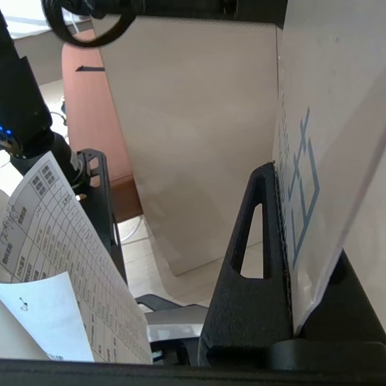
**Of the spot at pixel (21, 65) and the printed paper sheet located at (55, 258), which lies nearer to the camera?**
The printed paper sheet located at (55, 258).

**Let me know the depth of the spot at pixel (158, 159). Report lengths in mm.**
Approx. 803 millimeters.

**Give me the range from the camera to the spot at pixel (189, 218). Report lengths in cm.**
Approx. 96.3 centimeters.

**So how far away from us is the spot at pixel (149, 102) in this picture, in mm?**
Approx. 706 millimeters.

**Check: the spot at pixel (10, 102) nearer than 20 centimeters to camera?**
No.

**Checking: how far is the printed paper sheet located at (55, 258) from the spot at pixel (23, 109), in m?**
Approx. 0.244 meters.

